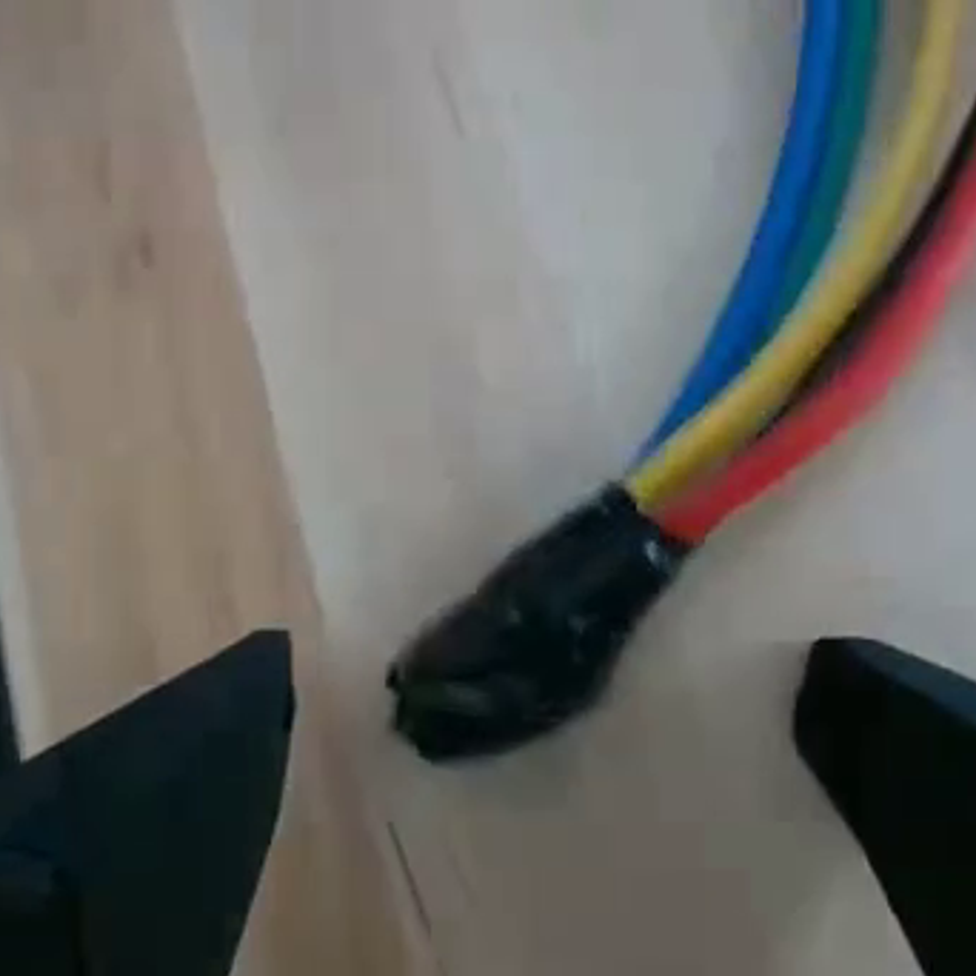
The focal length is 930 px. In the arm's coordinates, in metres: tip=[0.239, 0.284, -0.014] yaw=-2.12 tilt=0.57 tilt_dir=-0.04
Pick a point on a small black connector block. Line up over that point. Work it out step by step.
Small black connector block: at (497, 672)
Where the gripper would land: (568, 675)
Gap right in the image ≈ -0.006 m
Gap up in the image ≈ 0.000 m
Image right, in the arm's axes = (cos(yaw), sin(yaw)) = (cos(-2.12), sin(-2.12)) = (-0.522, -0.853)
Image up, in the arm's axes = (-sin(yaw), cos(yaw)) = (0.853, -0.522)
Move = gap right × image right + gap up × image up = -0.006 × (-0.522, -0.853) + 0.000 × (0.853, -0.522) = (0.003, 0.005) m
Goal = tip + move = (0.239, 0.284) + (0.003, 0.005) = (0.242, 0.289) m
Distance to move = √(0.003² + 0.005²) = 0.006 m
Lined up to begin with (within 0.02 m)? 0.006 < 0.02, so yes
